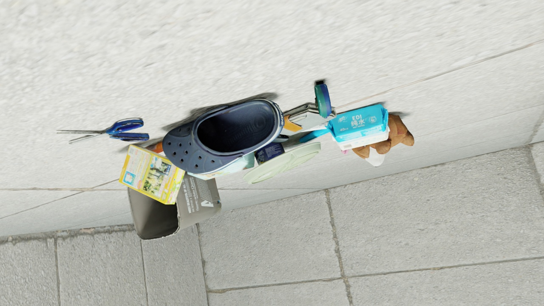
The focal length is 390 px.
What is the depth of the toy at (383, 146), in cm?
103.2
